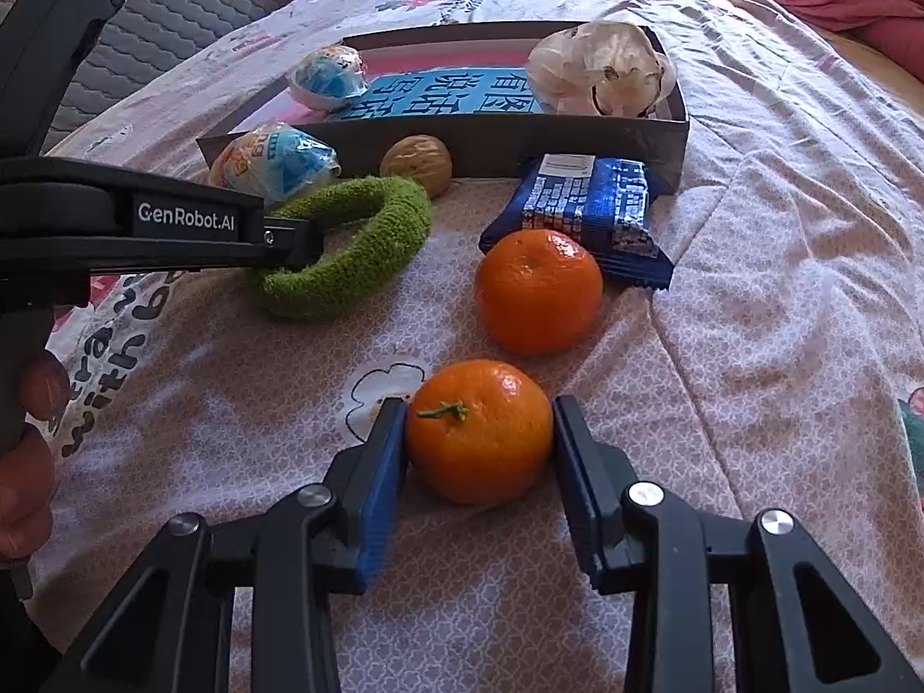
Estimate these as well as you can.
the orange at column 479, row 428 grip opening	0.036 meters
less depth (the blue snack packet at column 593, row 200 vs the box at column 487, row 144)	the blue snack packet
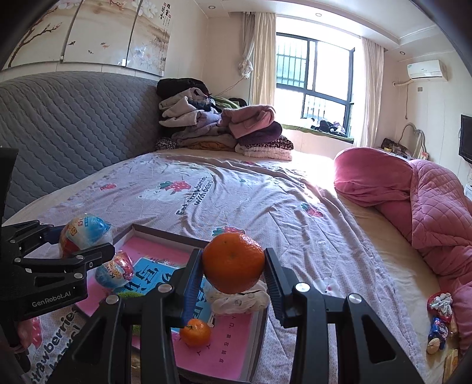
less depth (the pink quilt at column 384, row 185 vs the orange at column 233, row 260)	the orange
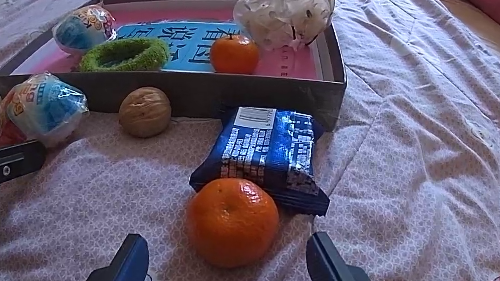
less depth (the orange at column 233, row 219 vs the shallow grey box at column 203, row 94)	the orange
